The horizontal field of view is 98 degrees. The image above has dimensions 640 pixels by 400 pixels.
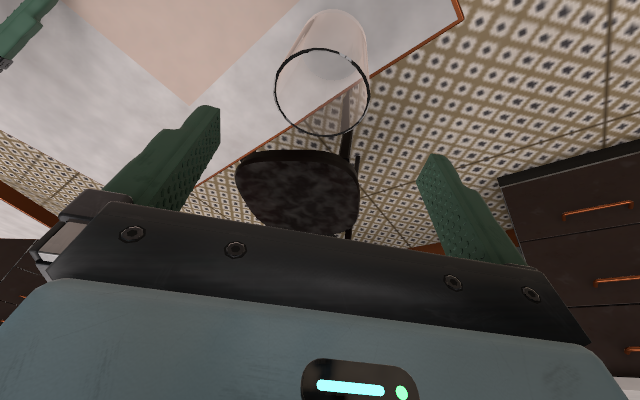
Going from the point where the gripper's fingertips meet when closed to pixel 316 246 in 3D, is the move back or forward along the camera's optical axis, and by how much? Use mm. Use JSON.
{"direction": "back", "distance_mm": 85}

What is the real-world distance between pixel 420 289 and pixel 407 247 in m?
2.079

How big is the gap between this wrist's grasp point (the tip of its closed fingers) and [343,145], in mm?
743

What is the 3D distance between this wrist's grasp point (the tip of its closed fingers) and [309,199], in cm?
81.9

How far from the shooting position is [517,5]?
83.6cm

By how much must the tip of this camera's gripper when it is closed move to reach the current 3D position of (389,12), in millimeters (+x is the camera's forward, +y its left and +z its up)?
(99, -58, 138)

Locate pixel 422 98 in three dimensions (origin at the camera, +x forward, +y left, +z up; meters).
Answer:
(1.109, -0.405, 0.401)

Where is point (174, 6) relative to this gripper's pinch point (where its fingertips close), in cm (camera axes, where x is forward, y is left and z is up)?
(11.8, 14.2, 15.7)

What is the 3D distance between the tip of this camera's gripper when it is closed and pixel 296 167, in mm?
694

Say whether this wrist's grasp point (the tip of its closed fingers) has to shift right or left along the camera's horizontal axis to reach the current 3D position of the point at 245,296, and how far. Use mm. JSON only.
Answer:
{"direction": "left", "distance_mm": 17}

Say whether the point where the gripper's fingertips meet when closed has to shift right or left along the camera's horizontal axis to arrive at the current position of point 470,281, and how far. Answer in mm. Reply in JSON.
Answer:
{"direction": "right", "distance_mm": 33}

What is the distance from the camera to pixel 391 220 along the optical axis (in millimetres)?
1787

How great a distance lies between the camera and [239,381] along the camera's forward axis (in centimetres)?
4.1

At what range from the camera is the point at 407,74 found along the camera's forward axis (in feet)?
3.418

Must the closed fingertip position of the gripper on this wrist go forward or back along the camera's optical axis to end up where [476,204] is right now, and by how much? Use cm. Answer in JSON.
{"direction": "back", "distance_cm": 3.1}

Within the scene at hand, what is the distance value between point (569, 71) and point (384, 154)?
0.708 metres

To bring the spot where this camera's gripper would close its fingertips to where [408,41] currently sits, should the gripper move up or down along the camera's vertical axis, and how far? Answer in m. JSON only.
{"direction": "up", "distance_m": 0.122}

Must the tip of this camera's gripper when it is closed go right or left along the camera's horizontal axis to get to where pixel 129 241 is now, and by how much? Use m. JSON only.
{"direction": "left", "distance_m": 0.041}

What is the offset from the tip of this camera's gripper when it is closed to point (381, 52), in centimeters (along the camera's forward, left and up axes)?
(12.6, -5.7, 11.7)

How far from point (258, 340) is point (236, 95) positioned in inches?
13.35
